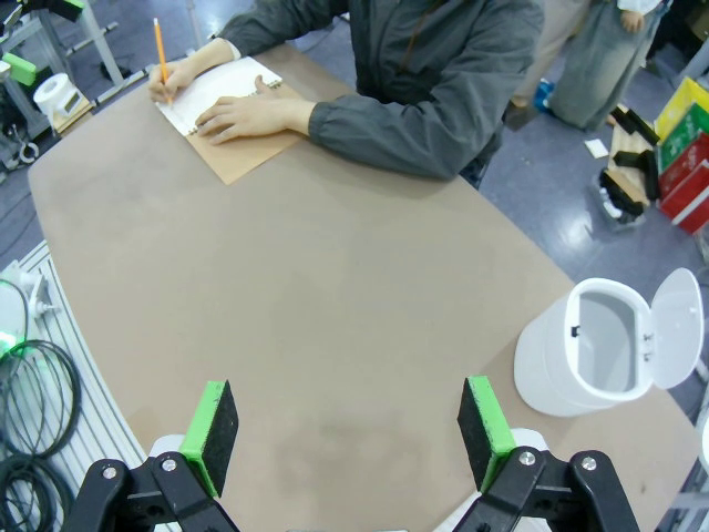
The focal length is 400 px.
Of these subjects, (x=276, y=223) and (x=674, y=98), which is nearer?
(x=276, y=223)

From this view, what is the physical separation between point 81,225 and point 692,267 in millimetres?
2486

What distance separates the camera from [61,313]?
63.6 cm

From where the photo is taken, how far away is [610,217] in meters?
1.57

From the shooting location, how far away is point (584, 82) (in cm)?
160.2

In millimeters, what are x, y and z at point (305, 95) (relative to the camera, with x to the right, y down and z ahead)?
(-88, -319, 671)

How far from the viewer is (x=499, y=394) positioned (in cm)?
46.6

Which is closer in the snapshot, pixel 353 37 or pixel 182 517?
pixel 182 517

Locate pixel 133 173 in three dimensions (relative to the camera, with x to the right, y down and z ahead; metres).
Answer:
(-0.372, -0.170, 0.595)

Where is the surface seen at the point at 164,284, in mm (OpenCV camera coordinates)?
(-262, 14, 515)

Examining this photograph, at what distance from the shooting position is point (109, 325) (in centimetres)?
48.7

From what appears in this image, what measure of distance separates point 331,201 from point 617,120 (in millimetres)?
2280

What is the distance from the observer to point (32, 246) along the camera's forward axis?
151.7 centimetres

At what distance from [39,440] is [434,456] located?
68.5cm

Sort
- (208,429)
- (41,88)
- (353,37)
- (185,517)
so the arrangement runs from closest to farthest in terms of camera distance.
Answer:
1. (185,517)
2. (208,429)
3. (353,37)
4. (41,88)

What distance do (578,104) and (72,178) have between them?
2.16 m

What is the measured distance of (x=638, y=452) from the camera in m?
0.43

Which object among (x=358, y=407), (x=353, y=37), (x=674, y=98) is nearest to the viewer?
(x=358, y=407)

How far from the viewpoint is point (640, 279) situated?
1.56m

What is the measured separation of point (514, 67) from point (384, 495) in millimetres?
602

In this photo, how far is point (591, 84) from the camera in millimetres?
1580

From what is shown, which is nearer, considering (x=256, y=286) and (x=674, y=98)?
(x=256, y=286)

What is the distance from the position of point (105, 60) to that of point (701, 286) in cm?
344.8
